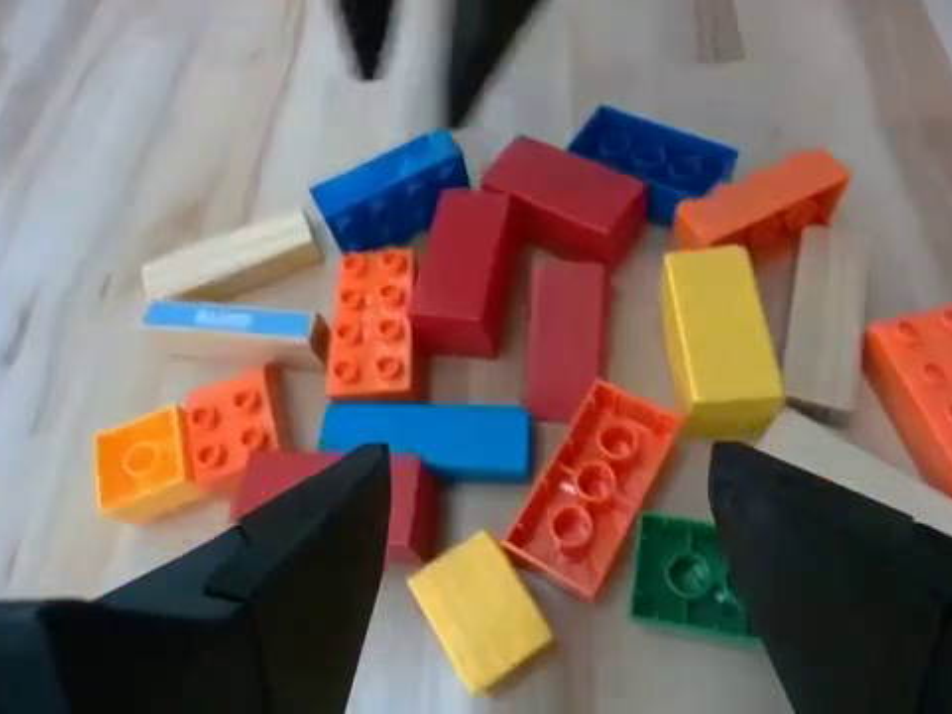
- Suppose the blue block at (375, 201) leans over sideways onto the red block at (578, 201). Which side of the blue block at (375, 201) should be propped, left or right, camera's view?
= right
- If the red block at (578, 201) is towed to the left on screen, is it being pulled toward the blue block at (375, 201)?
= yes
